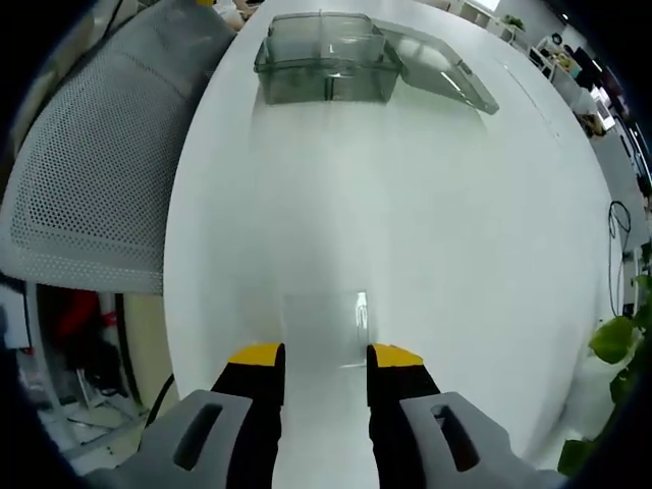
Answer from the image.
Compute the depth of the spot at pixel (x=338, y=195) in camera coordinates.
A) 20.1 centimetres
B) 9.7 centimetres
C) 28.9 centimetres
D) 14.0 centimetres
D
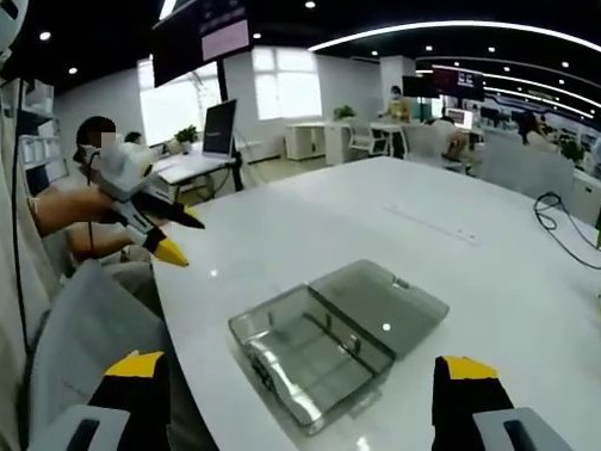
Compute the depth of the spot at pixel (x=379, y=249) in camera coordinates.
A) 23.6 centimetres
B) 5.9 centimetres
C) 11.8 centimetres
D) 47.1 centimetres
D
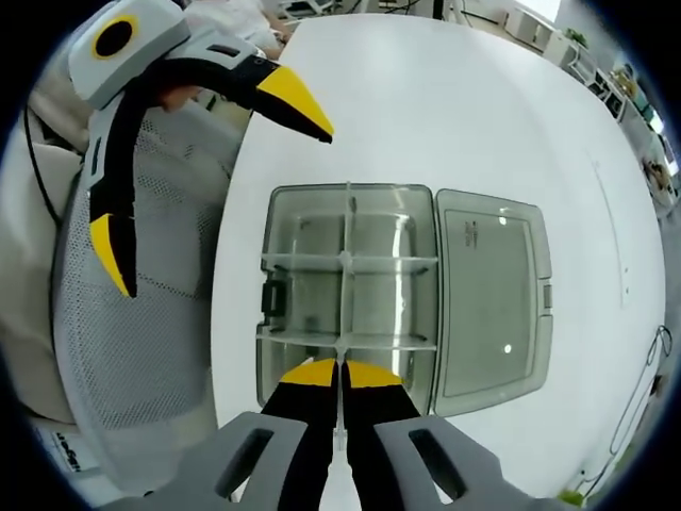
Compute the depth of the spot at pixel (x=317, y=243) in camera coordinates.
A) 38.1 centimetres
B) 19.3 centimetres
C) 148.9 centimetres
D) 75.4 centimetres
B
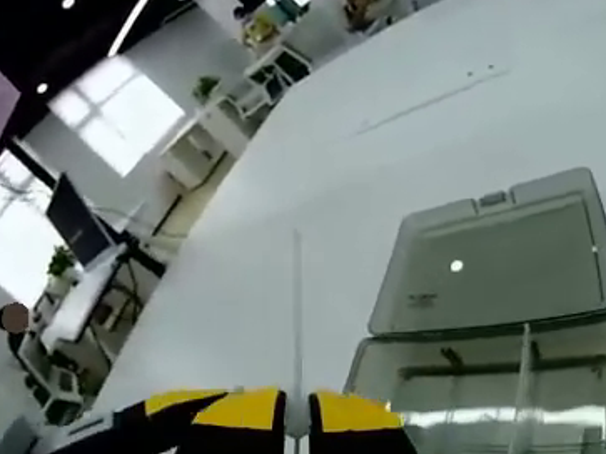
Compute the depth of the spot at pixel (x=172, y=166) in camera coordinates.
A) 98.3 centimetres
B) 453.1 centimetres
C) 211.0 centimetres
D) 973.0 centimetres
B
